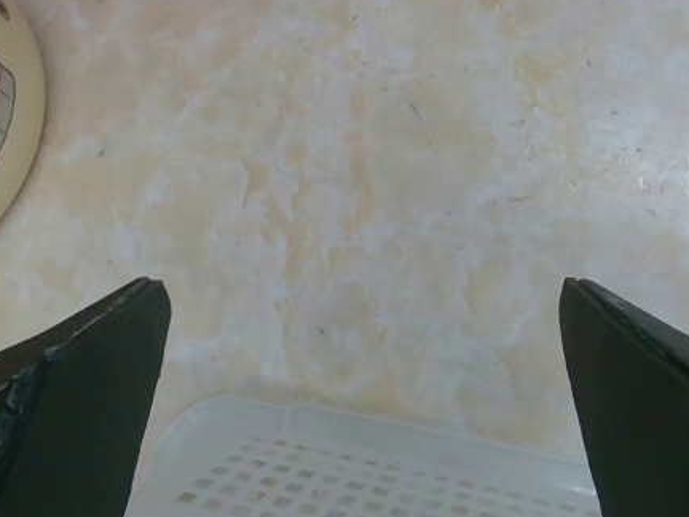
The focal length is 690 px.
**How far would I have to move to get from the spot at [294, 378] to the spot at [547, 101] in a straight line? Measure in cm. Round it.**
Best guess: 19 centimeters.

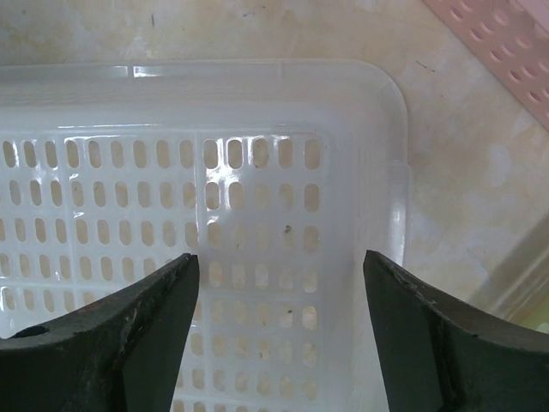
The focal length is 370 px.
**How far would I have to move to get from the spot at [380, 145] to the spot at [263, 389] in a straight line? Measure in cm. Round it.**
Best guess: 15 centimeters.

